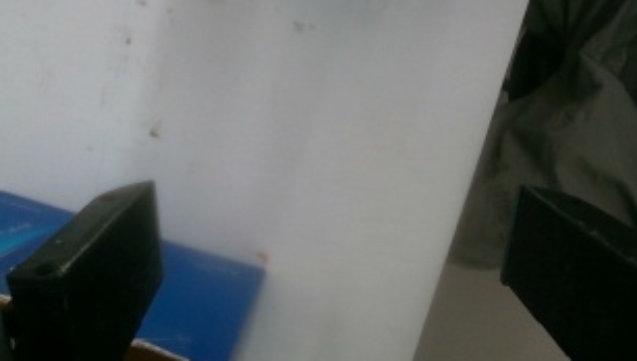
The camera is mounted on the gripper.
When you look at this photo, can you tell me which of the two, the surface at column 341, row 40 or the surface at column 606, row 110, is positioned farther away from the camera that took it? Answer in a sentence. Between the surface at column 606, row 110 and the surface at column 341, row 40, the one that lies farther from the camera is the surface at column 606, row 110.
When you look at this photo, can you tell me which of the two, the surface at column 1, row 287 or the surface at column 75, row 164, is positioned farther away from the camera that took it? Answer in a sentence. Between the surface at column 75, row 164 and the surface at column 1, row 287, the one that lies farther from the camera is the surface at column 75, row 164.
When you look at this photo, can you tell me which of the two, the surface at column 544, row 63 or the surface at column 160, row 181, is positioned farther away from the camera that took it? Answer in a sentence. Between the surface at column 160, row 181 and the surface at column 544, row 63, the one that lies farther from the camera is the surface at column 544, row 63.
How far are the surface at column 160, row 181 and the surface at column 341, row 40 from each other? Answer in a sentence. As the crow flies, the surface at column 160, row 181 to the surface at column 341, row 40 is 18.3 cm.
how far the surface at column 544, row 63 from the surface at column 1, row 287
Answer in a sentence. The surface at column 1, row 287 lies at a distance from the surface at column 544, row 63 of about 57.2 cm.
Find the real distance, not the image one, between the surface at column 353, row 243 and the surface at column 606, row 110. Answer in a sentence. Taking depth into account, the surface at column 353, row 243 and the surface at column 606, row 110 are 26.7 cm apart.
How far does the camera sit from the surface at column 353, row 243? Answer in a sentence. The z-distance from the camera to the surface at column 353, row 243 is 36.7 cm.
